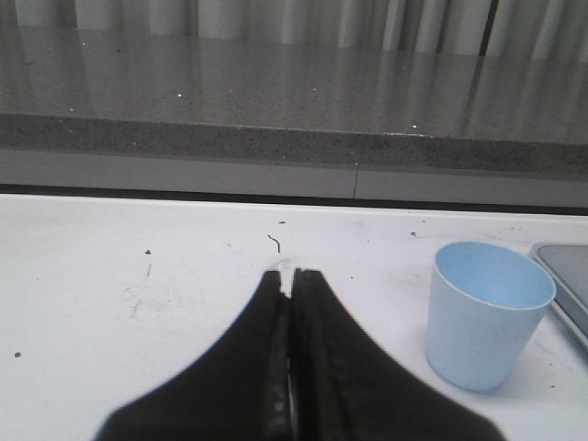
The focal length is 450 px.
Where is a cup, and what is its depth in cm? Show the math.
Position in the image: (492, 294)
Edges: (437, 372), (510, 249)
Span in pixels = √((510 − 437)² + (372 − 249)²) = 143 px
Physical span ≈ 10.3 cm
Depth = focal length × physical span ÷ span in pixels = 450 × 10.3 ÷ 143 = 32.4 cm
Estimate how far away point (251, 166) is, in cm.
53.1
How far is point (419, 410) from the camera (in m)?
0.060
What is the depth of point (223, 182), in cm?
54.2
